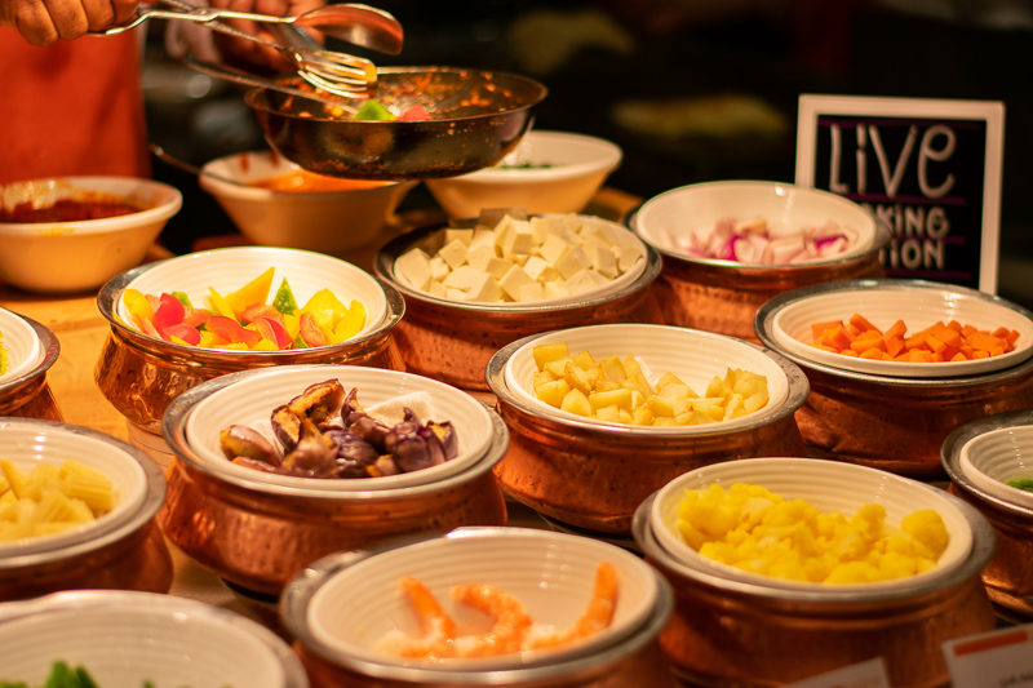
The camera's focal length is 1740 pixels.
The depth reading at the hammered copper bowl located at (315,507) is ninety-nine centimetres.
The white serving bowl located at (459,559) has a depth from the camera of ninety-seven centimetres.
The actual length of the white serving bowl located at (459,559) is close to twenty-one centimetres.
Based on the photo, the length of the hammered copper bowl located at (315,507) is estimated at nineteen centimetres.
